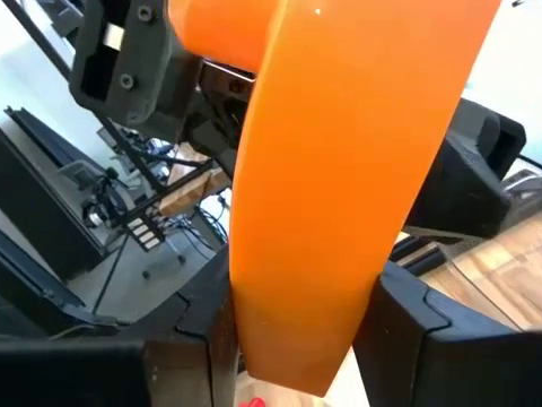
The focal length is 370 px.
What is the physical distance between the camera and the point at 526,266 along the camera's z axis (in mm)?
499

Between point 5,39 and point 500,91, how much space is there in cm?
427.2

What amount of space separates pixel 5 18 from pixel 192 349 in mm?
4442

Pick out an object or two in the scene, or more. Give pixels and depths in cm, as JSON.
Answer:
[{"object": "orange block", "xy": [339, 170], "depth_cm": 7.7}]

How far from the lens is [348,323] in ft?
0.305

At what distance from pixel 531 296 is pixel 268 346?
0.497 metres

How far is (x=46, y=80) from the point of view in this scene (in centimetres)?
353.9

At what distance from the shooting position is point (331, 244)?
8.4cm

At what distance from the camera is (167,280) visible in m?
2.731

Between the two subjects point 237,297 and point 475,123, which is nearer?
point 237,297

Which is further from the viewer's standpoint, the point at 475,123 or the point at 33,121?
the point at 33,121

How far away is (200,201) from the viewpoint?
1587mm

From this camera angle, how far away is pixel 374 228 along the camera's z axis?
0.082 meters

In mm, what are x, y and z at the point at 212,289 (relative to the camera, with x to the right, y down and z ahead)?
(-12, 18, 75)

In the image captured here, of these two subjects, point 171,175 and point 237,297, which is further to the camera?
point 171,175

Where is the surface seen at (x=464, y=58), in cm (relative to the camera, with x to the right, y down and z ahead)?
(3.5, -2.7, 6.7)

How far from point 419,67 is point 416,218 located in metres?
0.059

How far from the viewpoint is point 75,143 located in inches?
144.90
